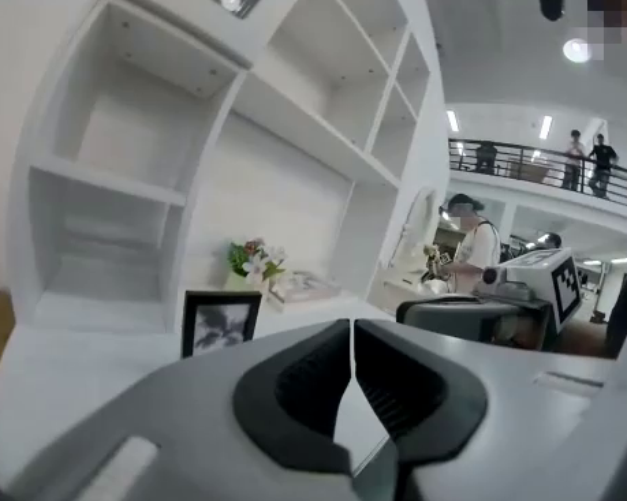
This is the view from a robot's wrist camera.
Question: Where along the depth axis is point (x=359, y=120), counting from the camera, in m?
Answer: 0.593

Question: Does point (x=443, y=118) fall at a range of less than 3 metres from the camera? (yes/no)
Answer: Yes

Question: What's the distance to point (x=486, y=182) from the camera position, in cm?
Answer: 327.8

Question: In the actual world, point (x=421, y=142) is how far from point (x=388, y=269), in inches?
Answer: 42.5

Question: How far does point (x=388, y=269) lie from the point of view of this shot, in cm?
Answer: 149.3

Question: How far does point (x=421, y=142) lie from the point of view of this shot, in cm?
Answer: 137.5

